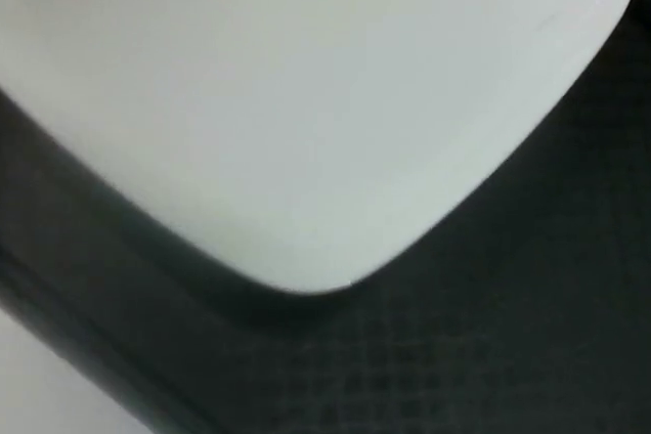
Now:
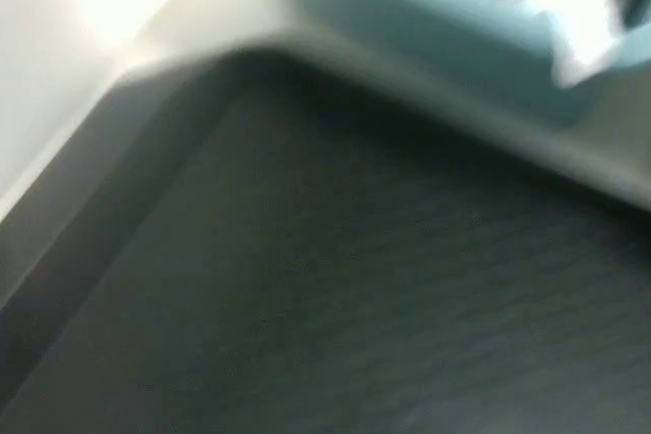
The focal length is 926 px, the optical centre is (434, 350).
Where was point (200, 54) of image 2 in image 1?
out of view
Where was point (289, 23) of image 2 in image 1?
out of view
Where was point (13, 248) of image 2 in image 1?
out of view
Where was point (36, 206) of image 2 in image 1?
out of view
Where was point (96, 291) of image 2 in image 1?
out of view
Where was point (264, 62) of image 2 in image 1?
out of view
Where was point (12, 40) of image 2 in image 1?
out of view
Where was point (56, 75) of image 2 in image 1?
out of view
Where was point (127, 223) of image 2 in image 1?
out of view
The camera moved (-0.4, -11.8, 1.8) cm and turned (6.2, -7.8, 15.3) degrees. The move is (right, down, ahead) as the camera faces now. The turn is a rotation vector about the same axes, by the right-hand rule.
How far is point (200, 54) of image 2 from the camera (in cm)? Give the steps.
Match in image 1: out of view, so can't triangulate
Depth ≈ 48.0 cm
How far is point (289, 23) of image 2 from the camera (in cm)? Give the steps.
Match in image 1: out of view, so can't triangulate
Depth ≈ 48.6 cm
